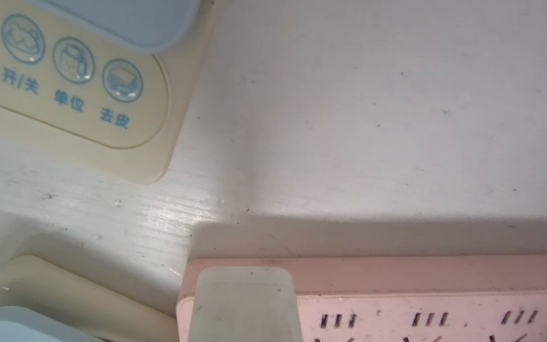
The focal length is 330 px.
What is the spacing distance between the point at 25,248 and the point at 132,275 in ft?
0.166

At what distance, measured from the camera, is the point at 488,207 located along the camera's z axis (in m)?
0.163

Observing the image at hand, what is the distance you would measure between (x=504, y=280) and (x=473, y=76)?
8.8 centimetres

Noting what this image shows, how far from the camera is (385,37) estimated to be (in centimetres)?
12.9

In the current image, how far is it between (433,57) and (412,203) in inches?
2.31

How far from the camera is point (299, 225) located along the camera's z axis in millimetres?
156

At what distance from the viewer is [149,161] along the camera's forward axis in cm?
11.6

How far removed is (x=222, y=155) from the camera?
139 millimetres

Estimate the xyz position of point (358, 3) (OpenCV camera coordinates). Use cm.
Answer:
(2.8, -5.3, 12.3)

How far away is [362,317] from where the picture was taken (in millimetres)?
146

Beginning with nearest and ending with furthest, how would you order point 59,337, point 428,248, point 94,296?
point 59,337 → point 94,296 → point 428,248

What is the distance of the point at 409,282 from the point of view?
15.1 centimetres

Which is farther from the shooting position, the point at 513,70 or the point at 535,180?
the point at 535,180

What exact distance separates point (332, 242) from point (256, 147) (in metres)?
0.060

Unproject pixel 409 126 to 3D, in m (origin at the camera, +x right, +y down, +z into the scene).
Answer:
(0.054, -0.016, 0.143)

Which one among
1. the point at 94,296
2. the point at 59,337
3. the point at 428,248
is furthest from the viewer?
the point at 428,248

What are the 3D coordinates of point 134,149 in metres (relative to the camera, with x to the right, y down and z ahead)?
(-0.049, -0.007, 0.113)

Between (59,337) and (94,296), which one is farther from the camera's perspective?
(94,296)

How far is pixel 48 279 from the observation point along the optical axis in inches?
5.38

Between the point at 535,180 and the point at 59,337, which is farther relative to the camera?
the point at 535,180

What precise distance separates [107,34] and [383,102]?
0.328 ft

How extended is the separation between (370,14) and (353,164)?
5.3 cm

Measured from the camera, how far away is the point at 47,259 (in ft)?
0.490
